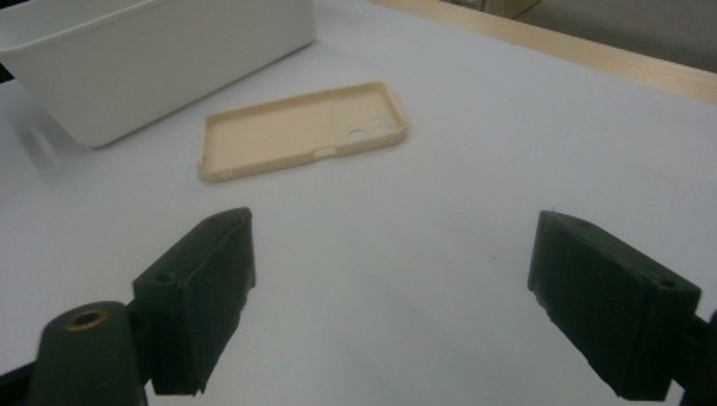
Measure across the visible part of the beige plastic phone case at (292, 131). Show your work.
Physical span ≈ 16.9 cm
Edge pixels: (202, 151), (400, 108)
Span in the image = sqrt((400 - 202)^2 + (151 - 108)^2) = 203 px
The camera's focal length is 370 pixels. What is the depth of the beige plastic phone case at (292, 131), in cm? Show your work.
Distance = focal length * physical span / span in the image = 370 * 16.9 / 203 = 30.8 cm
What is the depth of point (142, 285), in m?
0.063
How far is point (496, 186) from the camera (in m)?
0.256
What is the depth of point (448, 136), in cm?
29.5
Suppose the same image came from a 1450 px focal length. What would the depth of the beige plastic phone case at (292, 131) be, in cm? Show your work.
Distance = focal length * physical span / span in the image = 1450 * 16.9 / 203 = 120.7 cm
